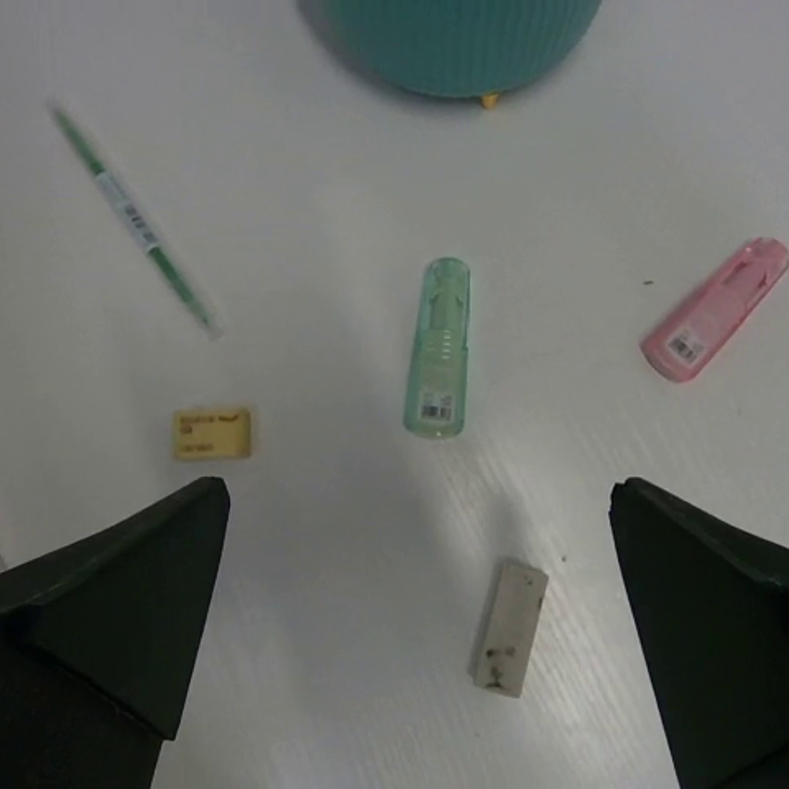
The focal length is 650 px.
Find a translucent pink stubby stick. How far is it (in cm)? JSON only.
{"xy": [697, 329], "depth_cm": 29.6}
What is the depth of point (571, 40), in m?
0.300
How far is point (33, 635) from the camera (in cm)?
7.6
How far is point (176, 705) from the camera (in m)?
0.120
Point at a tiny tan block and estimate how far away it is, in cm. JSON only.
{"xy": [207, 434], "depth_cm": 29.1}
